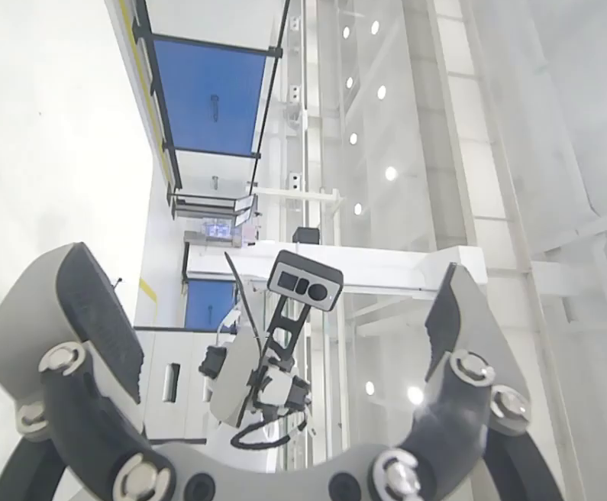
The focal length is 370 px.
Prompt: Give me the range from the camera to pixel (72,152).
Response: Depth: 35 centimeters.

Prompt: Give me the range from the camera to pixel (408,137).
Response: Depth: 472 centimeters.

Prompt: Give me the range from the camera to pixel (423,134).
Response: Depth: 457 centimeters.

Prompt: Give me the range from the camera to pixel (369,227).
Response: Depth: 542 centimeters.

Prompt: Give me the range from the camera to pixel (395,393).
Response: Depth: 447 centimeters.

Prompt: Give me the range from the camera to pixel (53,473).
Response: Depth: 7 centimeters.

